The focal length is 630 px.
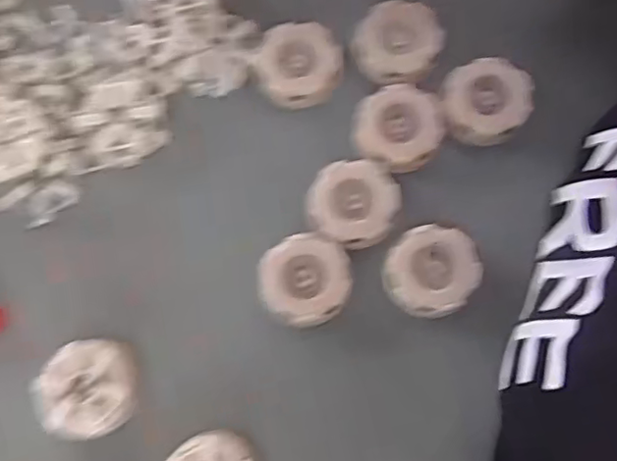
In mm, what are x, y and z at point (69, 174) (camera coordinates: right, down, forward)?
(-178, -42, 469)

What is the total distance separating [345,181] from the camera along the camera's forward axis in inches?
17.77

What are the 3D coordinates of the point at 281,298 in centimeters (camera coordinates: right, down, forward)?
(-1.9, 4.7, 43.2)

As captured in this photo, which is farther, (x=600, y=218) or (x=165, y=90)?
(x=165, y=90)

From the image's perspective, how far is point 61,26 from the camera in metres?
0.503

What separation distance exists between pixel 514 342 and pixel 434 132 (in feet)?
0.567

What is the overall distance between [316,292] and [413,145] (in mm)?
127

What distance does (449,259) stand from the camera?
439 mm

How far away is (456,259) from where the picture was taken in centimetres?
43.7

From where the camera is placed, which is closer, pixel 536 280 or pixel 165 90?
pixel 536 280

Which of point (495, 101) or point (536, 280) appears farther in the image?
point (495, 101)

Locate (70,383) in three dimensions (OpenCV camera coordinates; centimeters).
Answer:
(-16.0, 10.2, 42.1)

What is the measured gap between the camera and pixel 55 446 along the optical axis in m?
0.431

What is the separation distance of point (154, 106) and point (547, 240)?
0.963 feet

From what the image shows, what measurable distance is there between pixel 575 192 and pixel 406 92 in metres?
0.154

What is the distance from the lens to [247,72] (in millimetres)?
476

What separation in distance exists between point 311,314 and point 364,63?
193mm

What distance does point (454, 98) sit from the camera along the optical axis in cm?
45.9

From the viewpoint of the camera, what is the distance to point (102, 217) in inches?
18.54

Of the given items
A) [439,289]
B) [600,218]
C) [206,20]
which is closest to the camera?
[600,218]

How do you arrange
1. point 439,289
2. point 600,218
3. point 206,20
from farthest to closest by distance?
1. point 206,20
2. point 439,289
3. point 600,218

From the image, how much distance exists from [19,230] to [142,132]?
0.374 feet

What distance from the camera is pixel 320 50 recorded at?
18.62 inches
